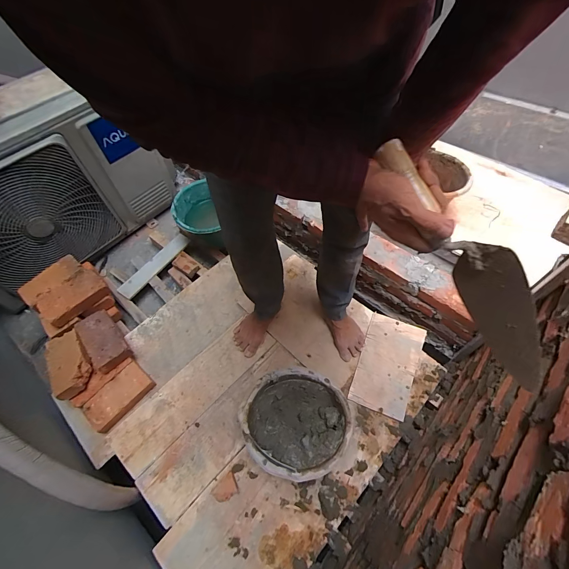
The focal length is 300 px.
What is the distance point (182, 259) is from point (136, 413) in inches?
21.47

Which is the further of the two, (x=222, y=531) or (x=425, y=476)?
(x=222, y=531)

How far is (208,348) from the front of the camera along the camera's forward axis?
981 mm

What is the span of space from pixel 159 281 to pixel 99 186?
39.9 cm

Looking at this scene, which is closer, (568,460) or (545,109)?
(568,460)

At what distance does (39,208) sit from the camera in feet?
3.04

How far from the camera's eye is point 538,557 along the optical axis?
25.9cm

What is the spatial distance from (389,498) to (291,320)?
552 millimetres

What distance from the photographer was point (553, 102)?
55.91 inches

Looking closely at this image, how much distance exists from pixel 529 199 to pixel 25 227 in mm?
1741

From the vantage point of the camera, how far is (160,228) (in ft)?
4.19

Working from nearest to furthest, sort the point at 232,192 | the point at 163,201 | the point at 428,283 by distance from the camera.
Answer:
the point at 232,192 → the point at 428,283 → the point at 163,201

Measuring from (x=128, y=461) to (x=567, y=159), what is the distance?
6.276 feet

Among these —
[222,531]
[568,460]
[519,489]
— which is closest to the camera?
[568,460]

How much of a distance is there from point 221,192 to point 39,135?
69.7 centimetres

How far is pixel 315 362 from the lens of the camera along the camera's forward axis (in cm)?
96.4

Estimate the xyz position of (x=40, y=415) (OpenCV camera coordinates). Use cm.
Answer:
(-87.4, 47.0, 108.5)

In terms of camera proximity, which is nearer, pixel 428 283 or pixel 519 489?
pixel 519 489

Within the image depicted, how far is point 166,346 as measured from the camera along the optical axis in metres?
0.99

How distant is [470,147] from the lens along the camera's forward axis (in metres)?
1.31

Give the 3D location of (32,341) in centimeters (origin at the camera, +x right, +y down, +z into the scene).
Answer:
(-85.5, 19.2, 102.7)

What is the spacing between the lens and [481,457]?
1.499 feet

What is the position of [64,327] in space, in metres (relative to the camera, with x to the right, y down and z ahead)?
(-0.657, 0.128, 0.903)
